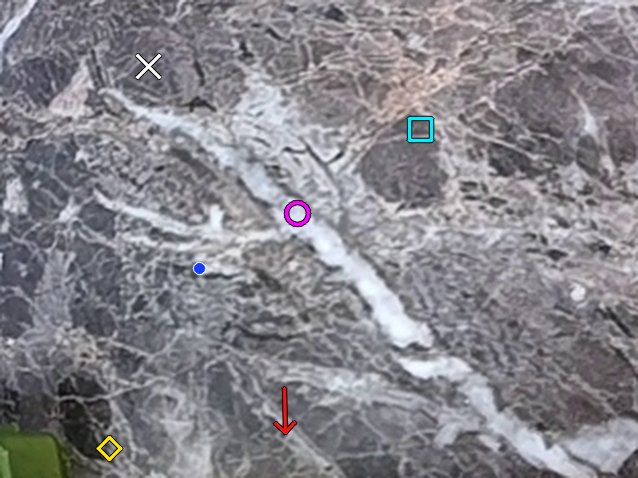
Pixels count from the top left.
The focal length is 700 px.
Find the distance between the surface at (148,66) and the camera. 15.2 cm.
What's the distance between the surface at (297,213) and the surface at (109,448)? 6.2 cm.
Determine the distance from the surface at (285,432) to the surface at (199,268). 3.6 cm.
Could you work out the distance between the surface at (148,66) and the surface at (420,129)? 6.6 cm.
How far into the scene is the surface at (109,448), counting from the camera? 13.7 cm.
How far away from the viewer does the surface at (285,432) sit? 12.3 cm.
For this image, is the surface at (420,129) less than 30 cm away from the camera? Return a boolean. True
